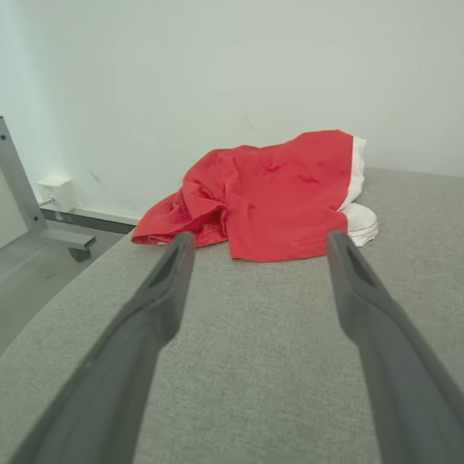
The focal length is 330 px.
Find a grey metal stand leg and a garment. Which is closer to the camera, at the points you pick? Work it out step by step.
Grey metal stand leg: at (26, 193), depth ≈ 82.4 cm
Garment: at (267, 195), depth ≈ 39.9 cm
Comparison: 39.9 < 82.4
Closer to the camera: garment
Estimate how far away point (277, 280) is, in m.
0.287
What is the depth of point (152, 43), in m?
0.674
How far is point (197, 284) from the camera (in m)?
0.294
